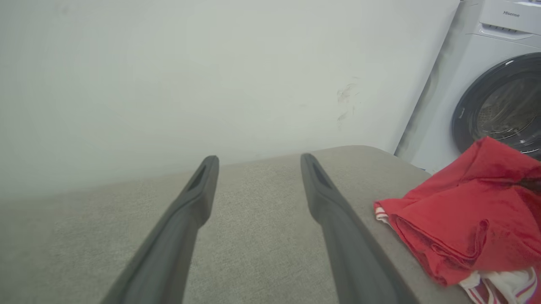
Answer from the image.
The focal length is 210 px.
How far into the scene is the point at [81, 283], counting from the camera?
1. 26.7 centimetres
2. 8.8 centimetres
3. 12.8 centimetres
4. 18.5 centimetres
4
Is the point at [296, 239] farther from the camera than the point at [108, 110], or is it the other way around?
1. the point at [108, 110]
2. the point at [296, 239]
1
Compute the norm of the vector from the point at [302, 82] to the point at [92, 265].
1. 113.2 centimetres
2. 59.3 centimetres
2
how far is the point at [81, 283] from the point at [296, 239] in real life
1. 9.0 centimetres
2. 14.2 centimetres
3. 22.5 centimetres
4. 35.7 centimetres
3
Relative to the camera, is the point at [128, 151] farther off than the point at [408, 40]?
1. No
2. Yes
1
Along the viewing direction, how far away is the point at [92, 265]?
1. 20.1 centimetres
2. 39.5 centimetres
1
